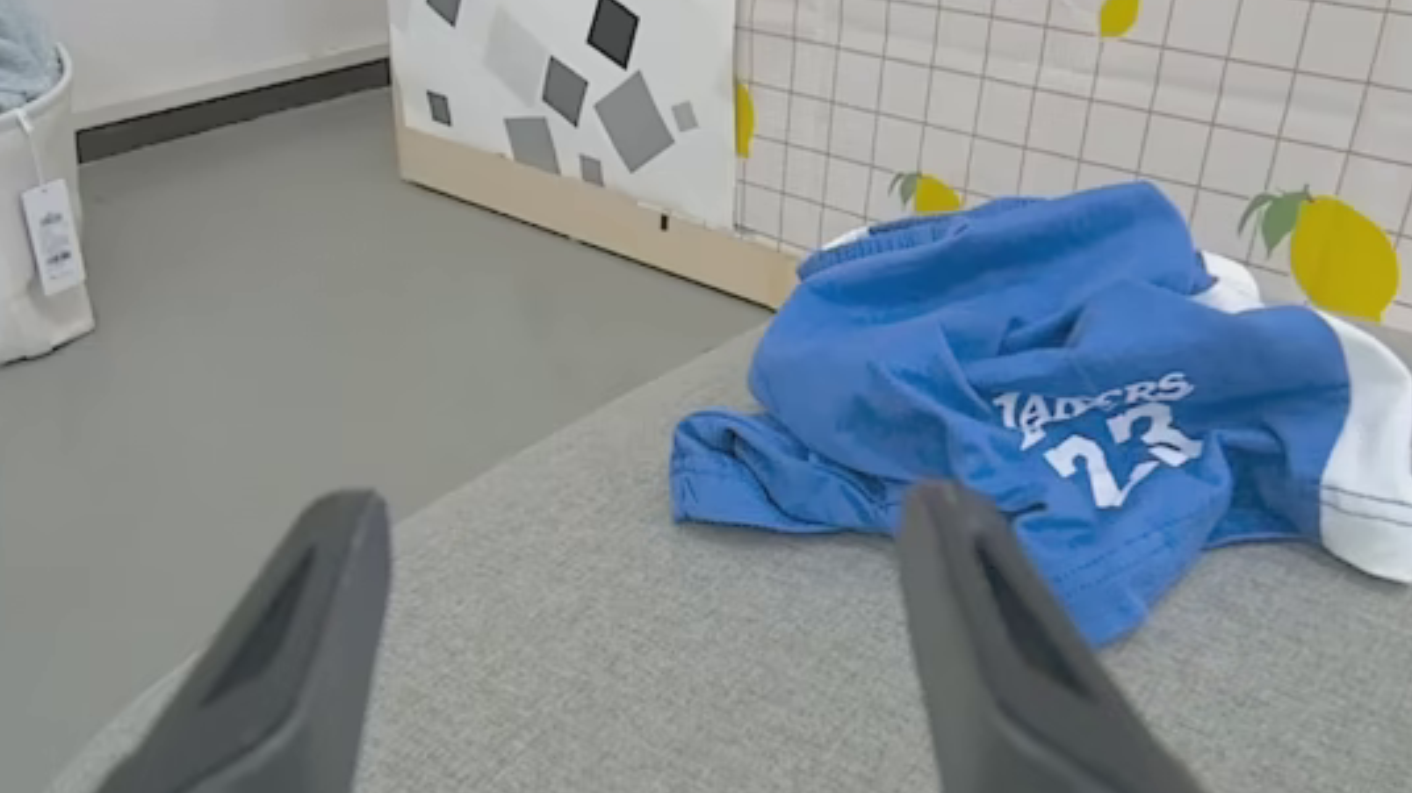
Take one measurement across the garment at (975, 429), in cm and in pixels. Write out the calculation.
Real size ≈ 20.3 cm
Endpoints: (671, 468), (1408, 376)
Apparent size = √((1408 - 671)² + (468 - 376)²) = 743 px
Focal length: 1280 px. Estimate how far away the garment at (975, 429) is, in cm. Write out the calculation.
Distance = focal length × real size / apparent size = 1280 × 20.3 / 743 = 35.0 cm
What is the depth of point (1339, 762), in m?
0.286
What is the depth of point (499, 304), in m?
1.386
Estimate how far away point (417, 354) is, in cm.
129.2
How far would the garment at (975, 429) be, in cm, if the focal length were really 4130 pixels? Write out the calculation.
Distance = focal length × real size / apparent size = 4130 × 20.3 / 743 = 112.8 cm
